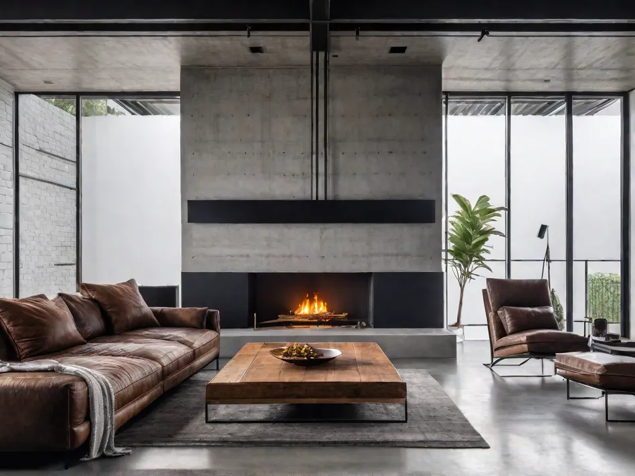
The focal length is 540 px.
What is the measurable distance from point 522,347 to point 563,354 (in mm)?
778

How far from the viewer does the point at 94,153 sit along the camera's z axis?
24.5ft

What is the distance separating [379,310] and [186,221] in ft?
8.41

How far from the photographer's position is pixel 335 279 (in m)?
6.89

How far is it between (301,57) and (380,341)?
3.34m

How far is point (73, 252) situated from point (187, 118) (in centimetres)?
256

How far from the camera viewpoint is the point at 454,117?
7500 millimetres

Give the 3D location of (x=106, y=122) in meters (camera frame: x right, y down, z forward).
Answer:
(-2.95, -1.62, 7.52)

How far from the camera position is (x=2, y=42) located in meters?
5.67

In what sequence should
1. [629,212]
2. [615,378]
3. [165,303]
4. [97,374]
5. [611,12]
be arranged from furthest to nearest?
1. [629,212]
2. [165,303]
3. [611,12]
4. [615,378]
5. [97,374]

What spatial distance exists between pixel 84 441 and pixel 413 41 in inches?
190

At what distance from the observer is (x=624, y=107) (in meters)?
7.49

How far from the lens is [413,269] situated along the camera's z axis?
649cm

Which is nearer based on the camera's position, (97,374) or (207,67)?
(97,374)

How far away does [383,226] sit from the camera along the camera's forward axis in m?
6.49

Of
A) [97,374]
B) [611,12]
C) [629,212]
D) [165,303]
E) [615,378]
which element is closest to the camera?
[97,374]

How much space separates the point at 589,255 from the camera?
295 inches

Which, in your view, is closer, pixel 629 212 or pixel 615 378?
pixel 615 378

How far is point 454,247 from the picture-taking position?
7.08m

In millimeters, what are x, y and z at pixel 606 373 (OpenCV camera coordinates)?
(1984, 930, 3675)

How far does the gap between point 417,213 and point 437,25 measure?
2.17 metres

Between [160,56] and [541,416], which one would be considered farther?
[160,56]

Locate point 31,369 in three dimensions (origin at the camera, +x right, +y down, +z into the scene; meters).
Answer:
(-1.56, 0.72, 2.94)
